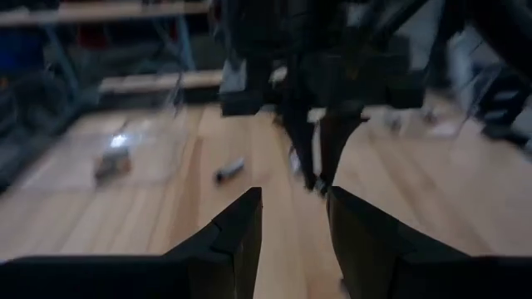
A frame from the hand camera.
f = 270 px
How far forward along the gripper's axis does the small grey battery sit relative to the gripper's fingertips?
Something like 24.2 centimetres.

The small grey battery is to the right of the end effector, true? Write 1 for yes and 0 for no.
0

